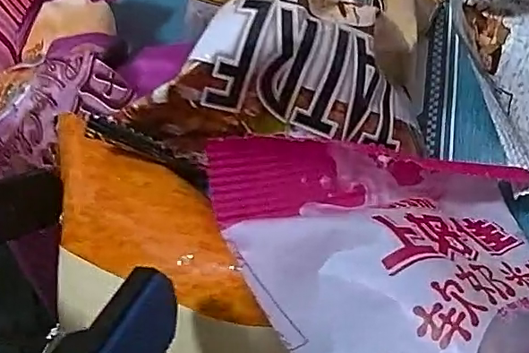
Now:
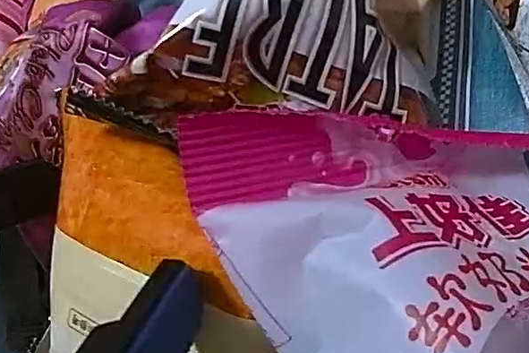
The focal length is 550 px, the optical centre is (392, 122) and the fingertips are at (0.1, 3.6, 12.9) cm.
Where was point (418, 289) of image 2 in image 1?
[423, 293]
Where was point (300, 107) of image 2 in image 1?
[306, 136]
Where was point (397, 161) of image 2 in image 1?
[392, 187]
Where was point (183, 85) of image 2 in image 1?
[200, 114]
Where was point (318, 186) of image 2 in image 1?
[325, 206]
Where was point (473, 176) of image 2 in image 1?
[457, 202]
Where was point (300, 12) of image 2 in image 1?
[309, 51]
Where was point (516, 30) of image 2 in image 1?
[497, 75]
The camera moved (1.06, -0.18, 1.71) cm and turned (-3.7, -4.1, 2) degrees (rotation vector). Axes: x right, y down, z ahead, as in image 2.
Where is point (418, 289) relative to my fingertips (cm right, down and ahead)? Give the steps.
Match in image 1: (423, 293)
Lens distortion: small
Corrected for the turn = (423, 293) rotated by (3.7, 4.1, -2) degrees = (467, 254)
Parallax in x = 467 - 418 = 49 px
Pixels from centre = 467 - 392 = 75 px
Depth = (focal length * move right - pixels from centre * move ahead) / parallax = (550 * 1.06 - 75 * 1.71) / 49 = (583 - 128.25) / 49 = 454.75 / 49 = 9.3 cm
Right of the camera = (x - centre x) * depth / focal length = (418 - 392) * 9.3 / 550 = 0.4 cm
Down from the camera = (y - centre y) * depth / focal length = (289 - 122) * 9.3 / 550 = 2.8 cm
Offset = (right, down, depth) - fingertips = (0.4, 2.8, 9.3) - (0.1, 3.6, 12.9) = (0.3, -0.8, -3.6) cm
Would the fingertips close on that exact spot? maybe
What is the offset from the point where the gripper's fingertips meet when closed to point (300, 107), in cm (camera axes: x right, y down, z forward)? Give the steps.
Match in image 1: (306, 136)
Lens distortion: small
Corrected for the turn = (306, 136) rotated by (3.7, 4.1, -2) degrees = (346, 103)
Parallax in x = 346 - 300 = 46 px
Pixels from centre = 346 - 392 = -46 px
Depth = (focal length * move right - pixels from centre * move ahead) / parallax = (550 * 1.06 - (-46) * 1.71) / 46 = (583 - (-78.66)) / 46 = 661.66 / 46 = 14.4 cm
Right of the camera = (x - centre x) * depth / focal length = (300 - 392) * 14.4 / 550 = -2.4 cm
Down from the camera = (y - centre y) * depth / focal length = (107 - 122) * 14.4 / 550 = -0.4 cm
Offset = (right, down, depth) - fingertips = (-2.4, -0.4, 14.4) - (0.1, 3.6, 12.9) = (-2.5, -4.0, 1.5) cm
Would the fingertips close on that exact spot? no
